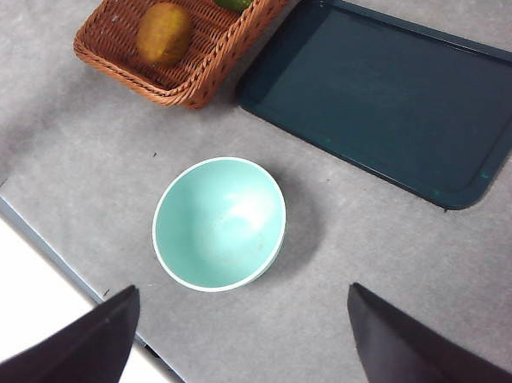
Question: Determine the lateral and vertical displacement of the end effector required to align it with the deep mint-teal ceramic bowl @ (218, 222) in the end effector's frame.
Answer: To line the gripper up with the deep mint-teal ceramic bowl @ (218, 222) in its own frame, it should move 1.0 inches left and 3.3 inches down.

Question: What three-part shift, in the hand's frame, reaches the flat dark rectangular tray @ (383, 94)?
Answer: 5.4 inches right, 1.3 inches up and 11.5 inches forward to get there.

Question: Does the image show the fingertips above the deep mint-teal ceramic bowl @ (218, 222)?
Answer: No.

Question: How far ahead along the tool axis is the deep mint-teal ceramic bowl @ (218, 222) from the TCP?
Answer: About 9.8 inches, forward only.

